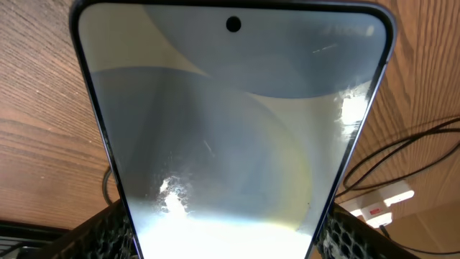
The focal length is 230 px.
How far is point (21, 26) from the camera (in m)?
0.13
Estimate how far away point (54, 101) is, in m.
0.17
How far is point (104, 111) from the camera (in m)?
0.07
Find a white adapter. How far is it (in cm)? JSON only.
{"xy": [369, 205], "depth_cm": 46.5}
